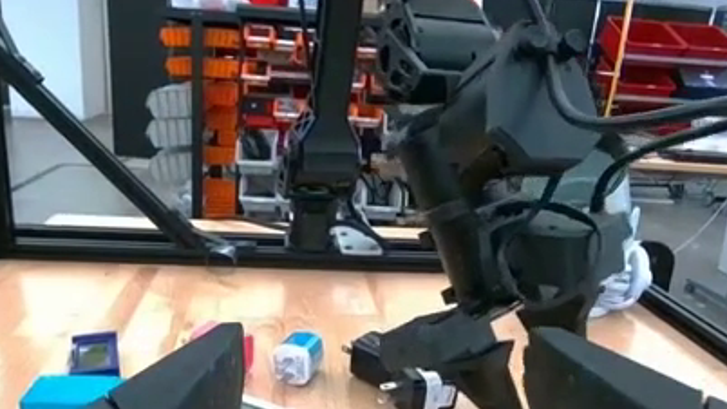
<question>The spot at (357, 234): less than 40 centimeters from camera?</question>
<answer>no</answer>
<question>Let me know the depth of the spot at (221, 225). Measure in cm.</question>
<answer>78.2 centimeters</answer>
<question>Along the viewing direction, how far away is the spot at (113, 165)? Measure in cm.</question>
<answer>62.4 centimeters</answer>
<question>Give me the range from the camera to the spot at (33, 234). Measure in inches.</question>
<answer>25.9 inches</answer>
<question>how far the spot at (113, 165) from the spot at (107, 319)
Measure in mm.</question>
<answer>192 millimeters</answer>
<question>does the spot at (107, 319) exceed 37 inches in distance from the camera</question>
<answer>no</answer>
